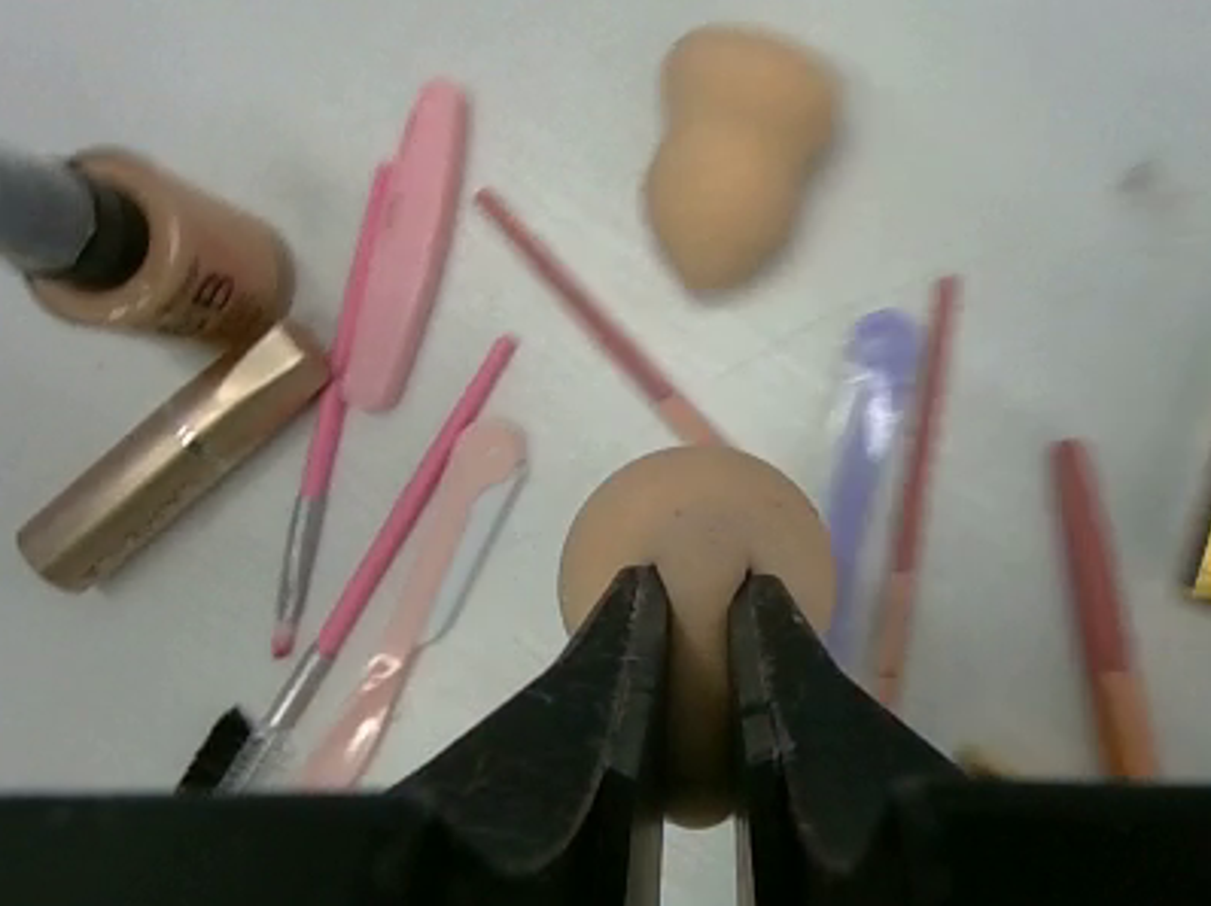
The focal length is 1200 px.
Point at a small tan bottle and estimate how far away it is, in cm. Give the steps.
Pixel: (117, 244)
Opposite edges: (79, 324), (104, 149)
Apparent span = √((104 − 79)² + (324 − 149)²) = 177 px
Real span ≈ 3.4 cm
Distance = focal length × real span / apparent span = 1200 × 3.4 / 177 = 23.1 cm
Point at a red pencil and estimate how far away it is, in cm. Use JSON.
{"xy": [1118, 691], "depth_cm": 25.8}
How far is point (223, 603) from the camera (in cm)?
28.2
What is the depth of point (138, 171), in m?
0.24
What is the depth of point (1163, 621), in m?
0.26
